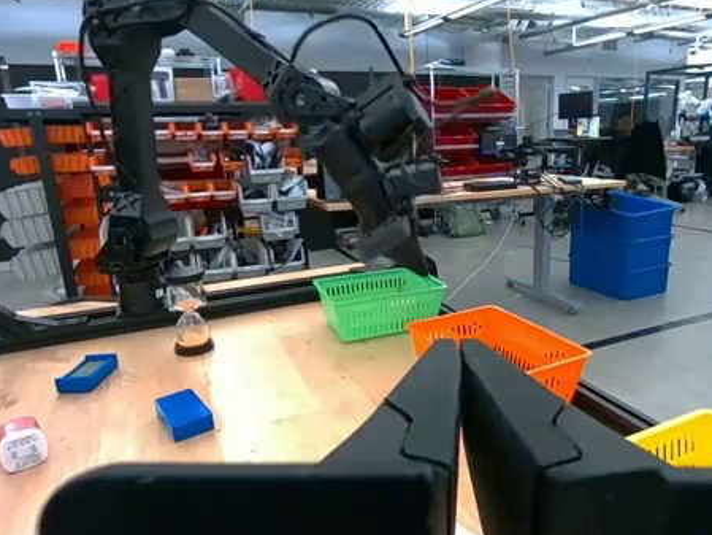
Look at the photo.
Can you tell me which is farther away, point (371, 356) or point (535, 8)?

Point (535, 8)

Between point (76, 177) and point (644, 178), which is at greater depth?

Point (644, 178)

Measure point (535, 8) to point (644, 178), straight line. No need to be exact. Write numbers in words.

One hundred seventy-two centimetres

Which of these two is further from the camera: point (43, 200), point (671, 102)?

Point (671, 102)

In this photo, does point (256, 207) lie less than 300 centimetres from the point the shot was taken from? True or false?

True

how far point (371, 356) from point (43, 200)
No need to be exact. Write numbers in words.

Two hundred twenty centimetres

